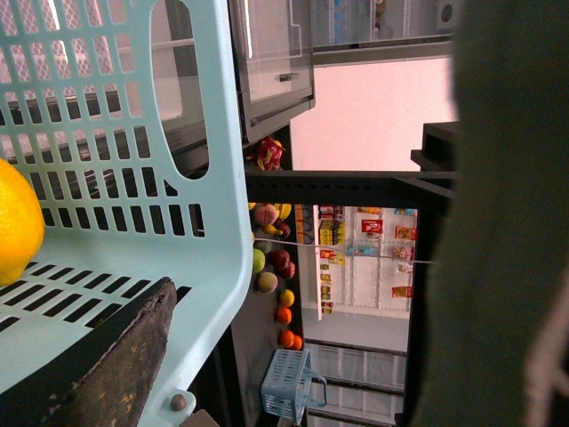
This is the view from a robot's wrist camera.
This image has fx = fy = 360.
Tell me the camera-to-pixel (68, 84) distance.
~23.4cm
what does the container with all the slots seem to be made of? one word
plastic
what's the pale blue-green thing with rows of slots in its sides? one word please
basket
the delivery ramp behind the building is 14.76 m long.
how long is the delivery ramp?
14.76 m
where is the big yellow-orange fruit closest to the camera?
in the pale blue-green basket
